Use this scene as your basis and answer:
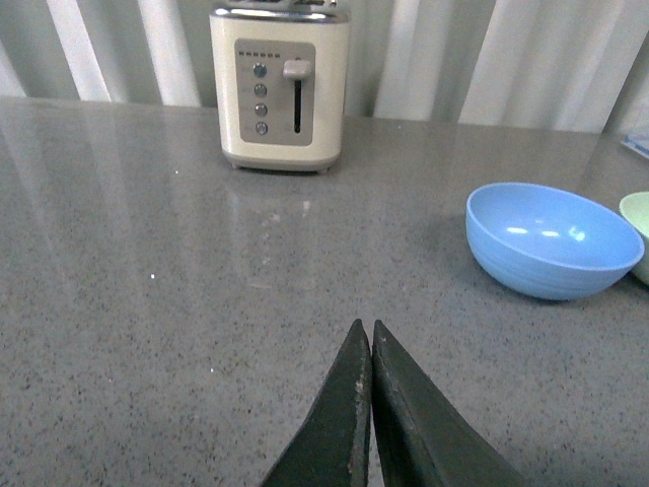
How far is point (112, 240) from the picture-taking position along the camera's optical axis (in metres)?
0.374

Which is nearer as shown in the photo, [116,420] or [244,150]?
[116,420]

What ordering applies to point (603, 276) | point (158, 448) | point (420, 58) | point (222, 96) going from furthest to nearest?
point (420, 58) > point (222, 96) > point (603, 276) > point (158, 448)

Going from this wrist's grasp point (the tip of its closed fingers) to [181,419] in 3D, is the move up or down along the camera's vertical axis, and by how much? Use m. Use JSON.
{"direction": "down", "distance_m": 0.076}

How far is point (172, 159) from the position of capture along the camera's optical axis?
0.536 metres

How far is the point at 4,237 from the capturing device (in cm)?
37.0

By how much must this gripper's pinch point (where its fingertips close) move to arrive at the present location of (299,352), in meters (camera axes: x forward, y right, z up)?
(0.172, -0.026, -0.048)

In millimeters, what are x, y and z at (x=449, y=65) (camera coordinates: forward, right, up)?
(693, 216, 317)

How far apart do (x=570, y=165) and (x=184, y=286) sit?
56.9 cm

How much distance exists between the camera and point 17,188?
0.453 metres

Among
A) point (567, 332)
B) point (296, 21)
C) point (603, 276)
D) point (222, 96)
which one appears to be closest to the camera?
point (603, 276)

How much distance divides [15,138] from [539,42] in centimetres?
82.4

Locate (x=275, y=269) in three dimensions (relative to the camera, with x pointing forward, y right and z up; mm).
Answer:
(349, -42, -17)

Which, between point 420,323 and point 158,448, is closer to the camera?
point 158,448

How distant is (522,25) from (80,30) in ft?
2.362

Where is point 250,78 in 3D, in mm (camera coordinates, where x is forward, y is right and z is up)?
(436, -79, 184)

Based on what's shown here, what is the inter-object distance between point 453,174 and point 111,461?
487mm

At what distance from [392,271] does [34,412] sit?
0.268 metres

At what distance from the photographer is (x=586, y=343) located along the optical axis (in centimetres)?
29.3

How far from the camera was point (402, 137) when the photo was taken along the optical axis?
65.9 cm

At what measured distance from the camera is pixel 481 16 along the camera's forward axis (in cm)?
64.7

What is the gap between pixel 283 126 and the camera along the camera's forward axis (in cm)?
46.3

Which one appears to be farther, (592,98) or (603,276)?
(592,98)

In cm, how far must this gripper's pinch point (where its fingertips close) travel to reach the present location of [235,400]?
16.8

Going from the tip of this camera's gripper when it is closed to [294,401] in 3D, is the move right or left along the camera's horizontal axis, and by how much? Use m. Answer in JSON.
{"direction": "left", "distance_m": 0.027}

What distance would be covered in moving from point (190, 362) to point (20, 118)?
635mm

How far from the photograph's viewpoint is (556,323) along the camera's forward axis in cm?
30.9
